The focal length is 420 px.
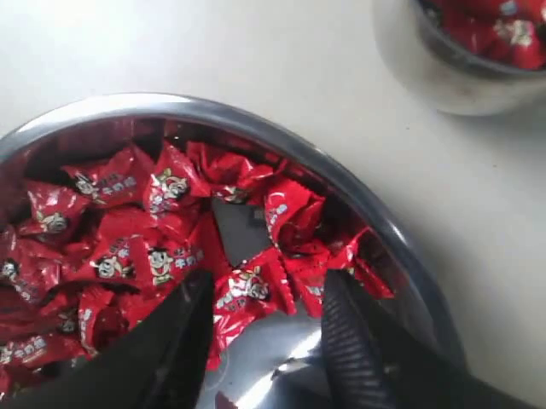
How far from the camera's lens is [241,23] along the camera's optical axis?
18.9 cm

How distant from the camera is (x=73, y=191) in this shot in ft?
0.622

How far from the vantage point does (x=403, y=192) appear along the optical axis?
0.178 metres

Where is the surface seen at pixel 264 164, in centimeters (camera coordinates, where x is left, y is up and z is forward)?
(0.3, 0.9, 16.9)

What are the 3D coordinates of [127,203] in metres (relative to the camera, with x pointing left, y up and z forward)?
(0.064, -0.008, 0.188)

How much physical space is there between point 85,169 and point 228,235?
68 mm

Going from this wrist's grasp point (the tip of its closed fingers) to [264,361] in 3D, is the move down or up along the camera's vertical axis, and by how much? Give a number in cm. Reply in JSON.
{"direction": "down", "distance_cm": 4.7}

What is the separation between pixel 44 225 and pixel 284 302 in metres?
0.111

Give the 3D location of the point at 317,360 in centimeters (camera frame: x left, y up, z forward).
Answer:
(-2.0, -7.6, 18.4)

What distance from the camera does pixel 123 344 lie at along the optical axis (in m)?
0.077

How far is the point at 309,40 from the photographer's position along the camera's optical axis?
0.183 m

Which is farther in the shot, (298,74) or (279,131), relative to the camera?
(298,74)

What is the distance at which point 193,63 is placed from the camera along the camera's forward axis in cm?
19.4

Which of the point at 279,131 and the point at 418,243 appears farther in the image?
the point at 418,243

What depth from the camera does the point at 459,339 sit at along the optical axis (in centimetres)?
14.5

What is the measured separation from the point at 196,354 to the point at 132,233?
9.6 cm

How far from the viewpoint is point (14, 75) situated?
0.214 metres

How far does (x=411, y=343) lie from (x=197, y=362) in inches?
1.89

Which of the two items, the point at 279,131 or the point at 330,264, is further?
the point at 330,264

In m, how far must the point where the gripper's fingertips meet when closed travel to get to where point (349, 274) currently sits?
0.024

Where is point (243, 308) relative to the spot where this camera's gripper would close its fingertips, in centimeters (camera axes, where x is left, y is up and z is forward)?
(1.2, -2.1, 6.2)

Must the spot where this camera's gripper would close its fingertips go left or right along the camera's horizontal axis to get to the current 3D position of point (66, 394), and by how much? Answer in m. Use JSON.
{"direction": "left", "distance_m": 0.028}

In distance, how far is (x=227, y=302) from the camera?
183 millimetres

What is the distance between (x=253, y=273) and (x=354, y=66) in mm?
99

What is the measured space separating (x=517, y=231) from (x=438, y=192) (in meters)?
0.034
